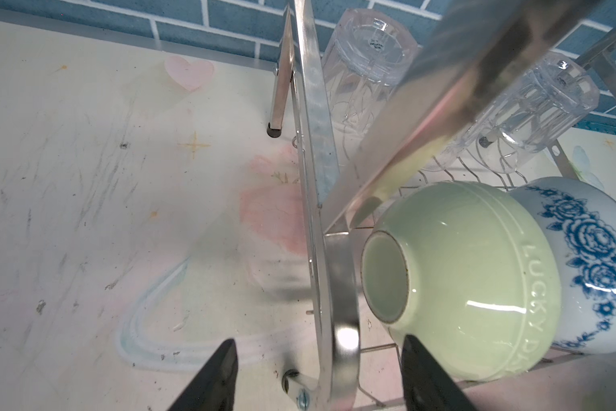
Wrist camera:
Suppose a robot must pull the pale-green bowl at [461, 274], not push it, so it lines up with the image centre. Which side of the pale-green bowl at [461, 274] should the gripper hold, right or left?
left
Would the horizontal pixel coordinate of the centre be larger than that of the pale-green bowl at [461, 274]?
no
